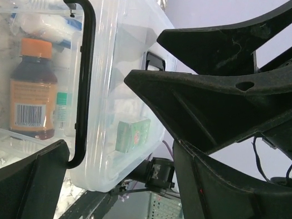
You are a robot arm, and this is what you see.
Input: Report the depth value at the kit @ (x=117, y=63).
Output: 154 mm.
